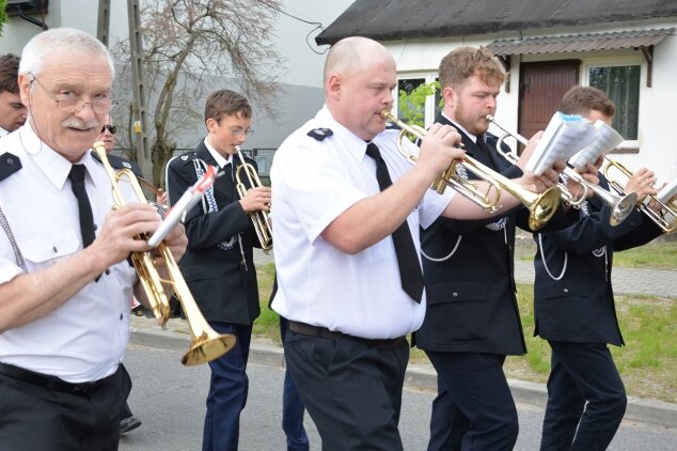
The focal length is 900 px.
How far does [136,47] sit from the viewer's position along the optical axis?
1488 centimetres

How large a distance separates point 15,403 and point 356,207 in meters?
1.23

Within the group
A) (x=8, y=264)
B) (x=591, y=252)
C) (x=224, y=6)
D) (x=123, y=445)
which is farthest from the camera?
(x=224, y=6)

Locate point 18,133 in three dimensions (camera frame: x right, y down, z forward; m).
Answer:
(-1.02, -0.29, 2.88)

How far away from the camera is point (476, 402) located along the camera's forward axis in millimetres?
3736

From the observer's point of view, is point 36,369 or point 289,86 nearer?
point 36,369

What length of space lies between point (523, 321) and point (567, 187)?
4186 millimetres

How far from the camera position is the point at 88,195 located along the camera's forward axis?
9.54ft

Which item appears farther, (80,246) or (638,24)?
(638,24)

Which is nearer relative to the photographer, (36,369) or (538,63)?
(36,369)

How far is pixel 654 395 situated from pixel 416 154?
365 cm

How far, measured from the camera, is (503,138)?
4.52m

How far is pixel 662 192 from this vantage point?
450cm

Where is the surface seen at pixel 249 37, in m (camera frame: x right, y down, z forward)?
(-2.20, -4.62, 22.25)

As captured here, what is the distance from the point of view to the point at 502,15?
16.5 metres

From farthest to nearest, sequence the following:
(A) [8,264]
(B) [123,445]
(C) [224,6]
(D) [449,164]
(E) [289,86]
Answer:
(E) [289,86]
(C) [224,6]
(B) [123,445]
(D) [449,164]
(A) [8,264]

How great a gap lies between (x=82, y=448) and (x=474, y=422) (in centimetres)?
165

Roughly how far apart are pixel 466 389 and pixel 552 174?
0.96 m

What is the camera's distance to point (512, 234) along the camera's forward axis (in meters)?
3.99

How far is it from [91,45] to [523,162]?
6.00ft

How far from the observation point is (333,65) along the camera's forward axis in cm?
334

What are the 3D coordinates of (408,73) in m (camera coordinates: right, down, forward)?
(1.40, -3.04, 18.01)

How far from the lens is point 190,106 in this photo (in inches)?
881
